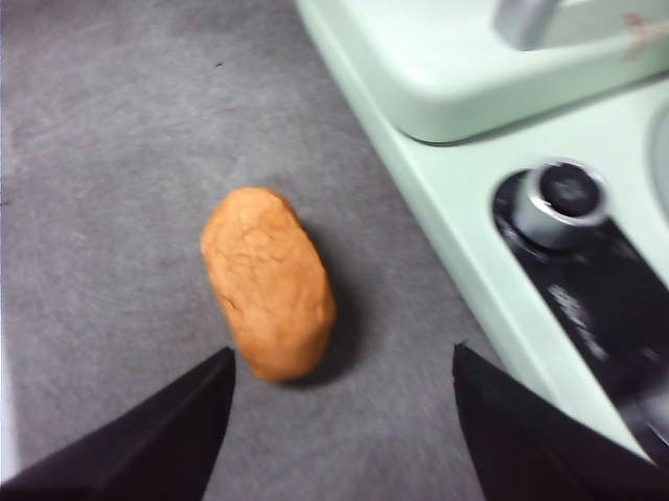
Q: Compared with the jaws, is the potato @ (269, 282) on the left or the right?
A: left
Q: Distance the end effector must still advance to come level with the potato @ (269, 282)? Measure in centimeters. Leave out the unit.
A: 7.6
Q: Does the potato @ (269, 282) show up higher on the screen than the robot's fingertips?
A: yes
